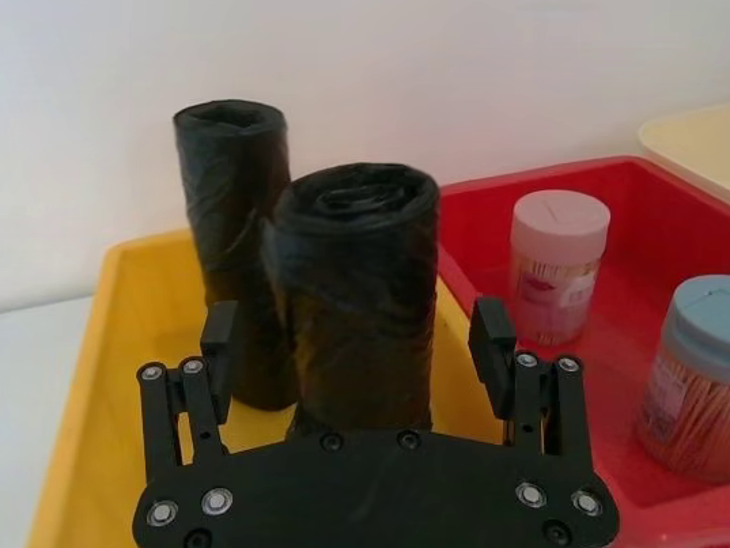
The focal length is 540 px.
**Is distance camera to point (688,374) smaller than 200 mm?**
no

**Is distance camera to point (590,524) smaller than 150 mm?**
yes

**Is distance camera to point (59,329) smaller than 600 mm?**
yes

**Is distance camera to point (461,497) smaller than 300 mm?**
yes

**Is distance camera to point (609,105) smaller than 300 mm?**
no

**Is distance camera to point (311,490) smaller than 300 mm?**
yes

